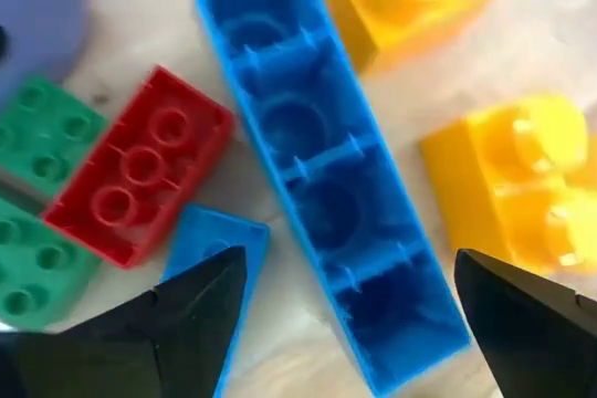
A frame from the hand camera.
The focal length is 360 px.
Input: Left or right: in which direction does the red brick at pixel 142,166 need to move to be horizontally centred, with the camera kept still?
A. left B. right
Output: B
Input: Is the claw right of the small blue brick at pixel 221,229?
A. Yes B. No
Output: A
Input: would the gripper's fingertips end up short of the red brick at pixel 142,166 after going 50 millimeters forward?
A. Yes B. No
Output: B
Input: Relative to where the red brick at pixel 142,166 is in the frame, is the small blue brick at pixel 221,229 up or down?
A. up B. down
Output: B
